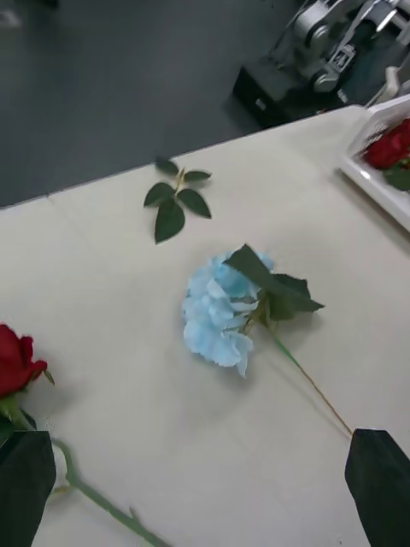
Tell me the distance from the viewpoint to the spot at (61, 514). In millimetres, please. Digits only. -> 256
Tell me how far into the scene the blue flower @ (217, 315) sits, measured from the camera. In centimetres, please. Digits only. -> 33.0
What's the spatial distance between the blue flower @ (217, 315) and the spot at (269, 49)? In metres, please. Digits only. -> 3.299
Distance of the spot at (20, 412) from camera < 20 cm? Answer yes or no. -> no
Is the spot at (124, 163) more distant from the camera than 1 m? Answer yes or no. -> yes
